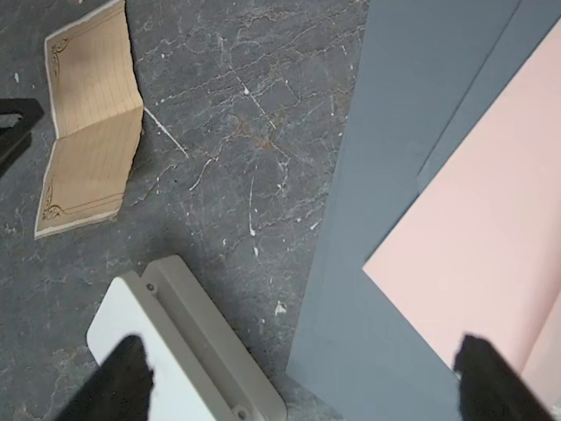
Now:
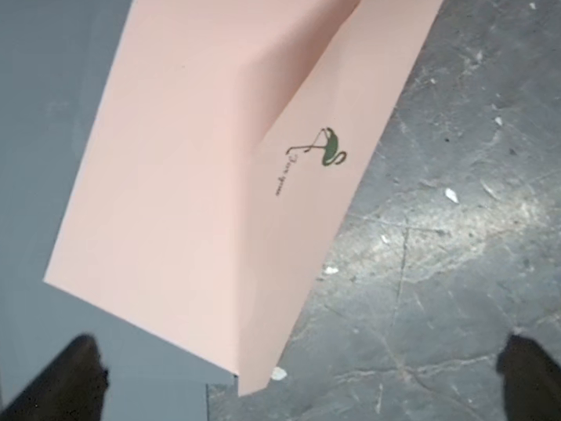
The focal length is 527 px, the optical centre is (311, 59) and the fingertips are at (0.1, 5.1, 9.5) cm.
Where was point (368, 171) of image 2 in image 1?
out of view
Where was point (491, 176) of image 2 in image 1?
out of view
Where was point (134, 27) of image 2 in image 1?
[498, 109]
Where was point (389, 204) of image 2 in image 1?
out of view
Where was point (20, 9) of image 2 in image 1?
[411, 71]
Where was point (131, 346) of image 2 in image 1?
[409, 349]
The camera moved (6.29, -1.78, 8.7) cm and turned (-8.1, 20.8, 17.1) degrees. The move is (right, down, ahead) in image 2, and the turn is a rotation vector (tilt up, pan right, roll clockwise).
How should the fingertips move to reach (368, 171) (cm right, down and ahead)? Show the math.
In image 1: out of view, so can't triangulate
Depth by eye ≈ 21.2 cm
Right of the camera ≈ 2.3 cm
Down from the camera ≈ 4.2 cm
Offset = (right, down, depth) − fingertips = (2.3, 4.2, 21.2) − (0.1, 5.1, 9.5) = (2.2, -0.9, 11.7) cm
If I closed now, would that point be between the fingertips? no
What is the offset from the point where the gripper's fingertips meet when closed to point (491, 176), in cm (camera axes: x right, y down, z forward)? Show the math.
In image 1: out of view, so can't triangulate
Depth by eye ≈ 20.3 cm
Right of the camera ≈ 7.0 cm
Down from the camera ≈ 4.2 cm
Offset = (right, down, depth) − fingertips = (7.0, 4.2, 20.3) − (0.1, 5.1, 9.5) = (6.9, -0.9, 10.8) cm
If I closed now, would that point be between the fingertips? no
